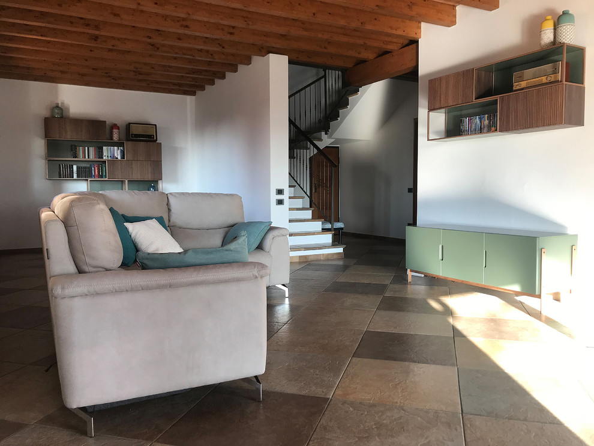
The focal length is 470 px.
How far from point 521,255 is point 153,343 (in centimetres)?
321

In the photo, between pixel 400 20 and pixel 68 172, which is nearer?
pixel 400 20

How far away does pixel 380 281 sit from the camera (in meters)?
5.20

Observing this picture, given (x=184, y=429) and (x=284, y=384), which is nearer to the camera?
(x=184, y=429)

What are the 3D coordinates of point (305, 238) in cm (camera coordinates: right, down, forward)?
(13, 23, 687)

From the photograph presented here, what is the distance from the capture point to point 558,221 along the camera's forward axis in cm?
420

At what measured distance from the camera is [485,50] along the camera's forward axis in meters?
4.81

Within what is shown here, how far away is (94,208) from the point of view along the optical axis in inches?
83.0

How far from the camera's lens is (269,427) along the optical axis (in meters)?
2.01

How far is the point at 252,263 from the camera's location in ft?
7.14

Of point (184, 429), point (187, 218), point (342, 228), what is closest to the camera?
point (184, 429)

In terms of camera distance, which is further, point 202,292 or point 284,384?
point 284,384

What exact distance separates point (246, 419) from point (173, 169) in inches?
287

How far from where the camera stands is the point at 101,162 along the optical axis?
26.4 ft

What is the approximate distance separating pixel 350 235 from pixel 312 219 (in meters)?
2.95

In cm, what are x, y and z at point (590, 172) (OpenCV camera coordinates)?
(249, -43, 396)

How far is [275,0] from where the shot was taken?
4.63 m

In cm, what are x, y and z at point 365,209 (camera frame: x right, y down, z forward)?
(139, -28, 952)

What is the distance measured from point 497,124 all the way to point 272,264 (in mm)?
2515

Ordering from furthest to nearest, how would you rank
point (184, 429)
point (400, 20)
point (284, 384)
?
point (400, 20), point (284, 384), point (184, 429)

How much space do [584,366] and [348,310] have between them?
1753 millimetres

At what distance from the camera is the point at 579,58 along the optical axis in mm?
3920

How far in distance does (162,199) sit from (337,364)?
245 cm
